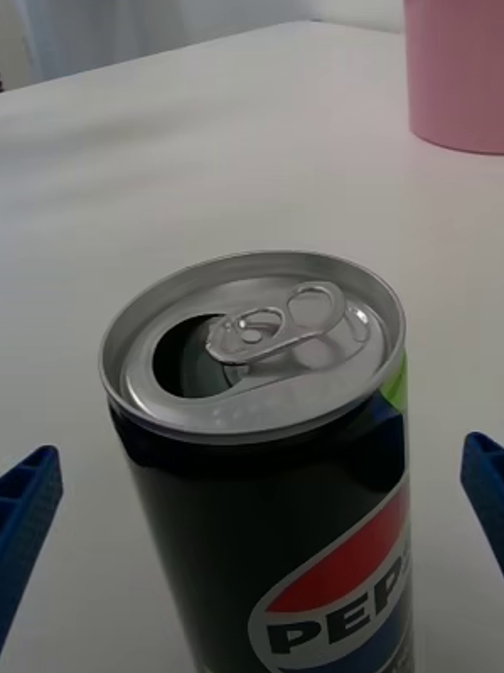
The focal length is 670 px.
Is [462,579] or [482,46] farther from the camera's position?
[482,46]

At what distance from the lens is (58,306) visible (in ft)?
1.098

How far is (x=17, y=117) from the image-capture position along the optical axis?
0.659 meters

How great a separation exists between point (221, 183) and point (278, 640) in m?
0.356

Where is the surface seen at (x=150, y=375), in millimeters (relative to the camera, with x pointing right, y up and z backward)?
(-17, -6, -112)

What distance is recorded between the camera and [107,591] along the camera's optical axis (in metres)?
0.197

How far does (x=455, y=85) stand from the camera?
0.409 meters

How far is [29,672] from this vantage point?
0.592 ft

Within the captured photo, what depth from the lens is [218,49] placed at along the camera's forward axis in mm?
803

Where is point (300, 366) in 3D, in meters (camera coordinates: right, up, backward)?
(0.008, -0.005, -0.107)

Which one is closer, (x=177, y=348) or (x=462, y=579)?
(x=177, y=348)

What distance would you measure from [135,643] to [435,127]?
372 mm

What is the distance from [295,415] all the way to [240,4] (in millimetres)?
1095

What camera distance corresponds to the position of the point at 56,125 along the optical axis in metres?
0.616

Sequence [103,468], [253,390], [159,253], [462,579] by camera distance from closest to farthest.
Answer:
[253,390]
[462,579]
[103,468]
[159,253]

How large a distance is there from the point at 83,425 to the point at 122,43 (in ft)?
5.095

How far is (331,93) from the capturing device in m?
0.583

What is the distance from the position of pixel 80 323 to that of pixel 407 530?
0.730ft

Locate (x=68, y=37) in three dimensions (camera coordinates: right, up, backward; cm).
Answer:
(-56.3, 91.2, -194.7)

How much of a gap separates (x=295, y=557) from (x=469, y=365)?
0.167 meters

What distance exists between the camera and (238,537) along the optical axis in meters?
0.106

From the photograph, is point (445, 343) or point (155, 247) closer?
point (445, 343)

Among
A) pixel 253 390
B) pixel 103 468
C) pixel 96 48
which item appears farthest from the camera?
pixel 96 48
